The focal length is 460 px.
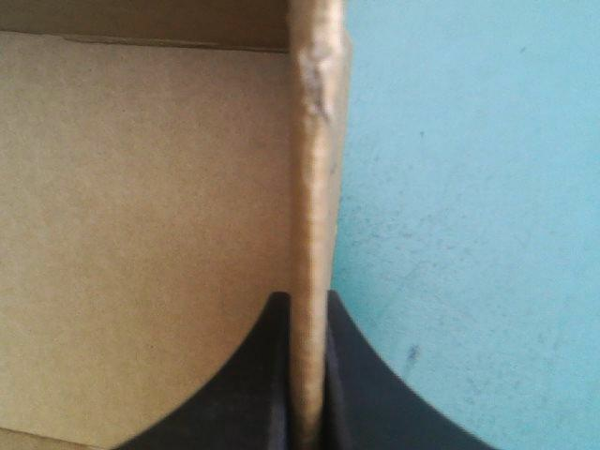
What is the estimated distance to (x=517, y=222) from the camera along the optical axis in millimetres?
308

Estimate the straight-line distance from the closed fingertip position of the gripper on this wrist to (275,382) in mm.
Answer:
45

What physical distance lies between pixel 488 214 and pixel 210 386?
0.27 meters

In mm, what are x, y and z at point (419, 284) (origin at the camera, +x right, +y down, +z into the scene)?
(80, 54, 308)

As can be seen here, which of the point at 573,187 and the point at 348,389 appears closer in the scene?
the point at 348,389

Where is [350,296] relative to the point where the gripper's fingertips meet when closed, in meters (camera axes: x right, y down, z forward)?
(0.033, 0.030, 0.188)

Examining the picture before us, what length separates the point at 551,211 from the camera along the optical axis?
1.008 feet

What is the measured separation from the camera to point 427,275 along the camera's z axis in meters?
0.31

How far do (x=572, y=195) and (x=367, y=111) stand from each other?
14.5 centimetres

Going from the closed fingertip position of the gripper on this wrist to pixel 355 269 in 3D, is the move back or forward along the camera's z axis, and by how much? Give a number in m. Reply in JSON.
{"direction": "forward", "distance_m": 0.189}

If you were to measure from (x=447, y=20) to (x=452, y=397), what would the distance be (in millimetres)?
251

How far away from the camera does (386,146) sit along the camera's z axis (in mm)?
317

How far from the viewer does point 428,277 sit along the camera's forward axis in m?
0.31

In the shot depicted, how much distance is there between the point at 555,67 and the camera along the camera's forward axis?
31.4 centimetres

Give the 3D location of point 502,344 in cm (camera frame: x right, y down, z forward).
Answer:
(13.1, 9.1, 30.2)

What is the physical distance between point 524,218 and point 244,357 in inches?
10.76

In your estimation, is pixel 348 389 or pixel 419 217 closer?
pixel 348 389

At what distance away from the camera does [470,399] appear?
0.982ft

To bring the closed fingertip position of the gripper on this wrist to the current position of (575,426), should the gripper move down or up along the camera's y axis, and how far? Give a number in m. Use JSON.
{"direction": "down", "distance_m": 0.108}

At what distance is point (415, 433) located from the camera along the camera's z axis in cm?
6.3

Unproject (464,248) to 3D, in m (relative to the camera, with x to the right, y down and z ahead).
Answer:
(0.110, 0.030, 0.309)

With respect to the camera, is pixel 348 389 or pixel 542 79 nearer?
pixel 348 389

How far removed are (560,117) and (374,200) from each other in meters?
0.14

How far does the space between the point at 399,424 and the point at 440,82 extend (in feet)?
0.95

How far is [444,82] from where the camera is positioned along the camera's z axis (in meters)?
0.32
